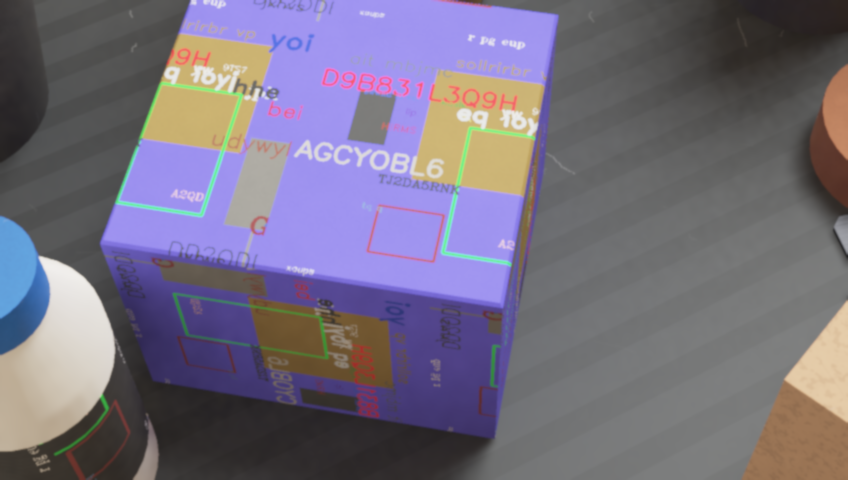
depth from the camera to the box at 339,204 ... 0.349 meters
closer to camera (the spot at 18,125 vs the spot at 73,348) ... the spot at 73,348
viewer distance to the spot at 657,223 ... 0.433 meters
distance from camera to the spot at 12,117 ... 0.437 meters
